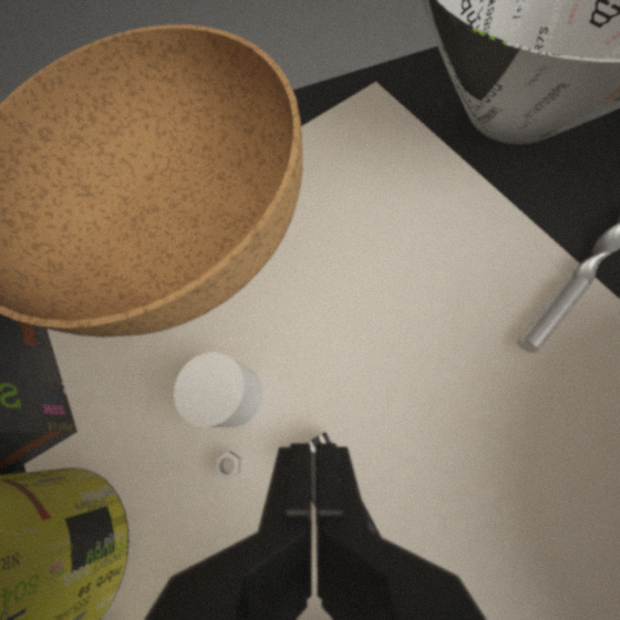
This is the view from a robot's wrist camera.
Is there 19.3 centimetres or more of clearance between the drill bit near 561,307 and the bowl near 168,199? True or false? false
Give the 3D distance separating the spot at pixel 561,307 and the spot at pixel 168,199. 20.3 centimetres
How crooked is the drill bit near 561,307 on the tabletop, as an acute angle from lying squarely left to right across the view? 47 degrees
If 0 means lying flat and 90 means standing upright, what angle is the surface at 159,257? 0 degrees
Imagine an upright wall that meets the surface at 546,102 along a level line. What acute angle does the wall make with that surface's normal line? 61 degrees
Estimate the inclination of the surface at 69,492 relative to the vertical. 0 degrees
